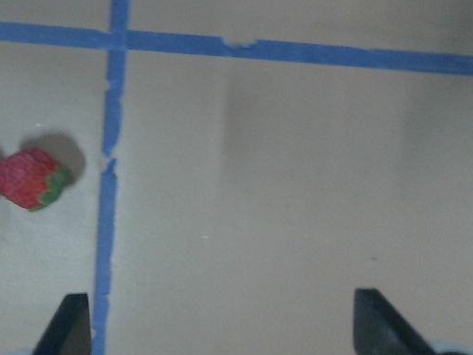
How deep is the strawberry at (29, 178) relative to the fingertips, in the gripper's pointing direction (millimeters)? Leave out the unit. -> 57
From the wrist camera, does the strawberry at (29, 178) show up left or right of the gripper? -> left
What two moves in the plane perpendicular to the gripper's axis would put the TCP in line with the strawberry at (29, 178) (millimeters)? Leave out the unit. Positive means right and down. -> [-90, -35]
